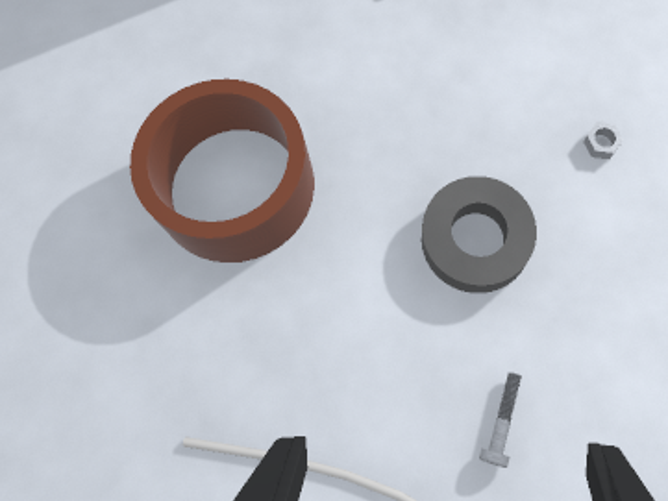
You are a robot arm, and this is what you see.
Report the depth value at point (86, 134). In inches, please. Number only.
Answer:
18.8
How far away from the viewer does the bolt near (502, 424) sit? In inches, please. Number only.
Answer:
15.6
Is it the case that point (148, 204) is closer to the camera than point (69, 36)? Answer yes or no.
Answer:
yes
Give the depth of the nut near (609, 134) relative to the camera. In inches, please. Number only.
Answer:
17.4
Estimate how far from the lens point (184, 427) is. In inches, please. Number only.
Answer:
16.6
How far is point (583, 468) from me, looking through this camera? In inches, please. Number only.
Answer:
15.6
